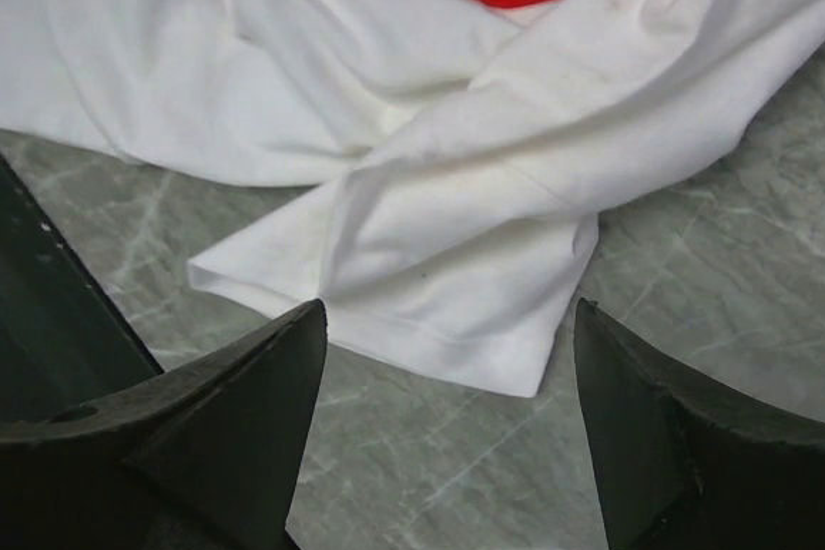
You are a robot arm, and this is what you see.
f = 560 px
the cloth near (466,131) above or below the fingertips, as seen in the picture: above
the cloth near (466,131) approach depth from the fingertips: 0.06 m
